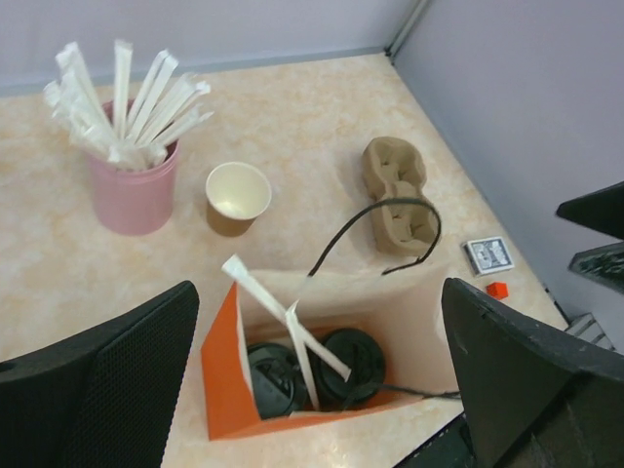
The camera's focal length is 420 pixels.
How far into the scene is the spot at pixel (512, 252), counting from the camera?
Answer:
~0.825 m
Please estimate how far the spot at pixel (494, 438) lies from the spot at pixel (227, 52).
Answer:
~0.821 m
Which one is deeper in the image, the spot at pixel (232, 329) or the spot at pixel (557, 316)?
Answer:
The spot at pixel (557, 316)
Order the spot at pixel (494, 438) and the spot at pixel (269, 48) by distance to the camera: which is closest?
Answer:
The spot at pixel (494, 438)
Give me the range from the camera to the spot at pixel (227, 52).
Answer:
~0.795 m
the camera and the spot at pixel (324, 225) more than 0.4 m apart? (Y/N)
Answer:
Y
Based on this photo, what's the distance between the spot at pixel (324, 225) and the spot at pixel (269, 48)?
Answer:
~0.395 m
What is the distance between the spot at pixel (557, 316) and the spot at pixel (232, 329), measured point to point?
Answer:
~0.706 m
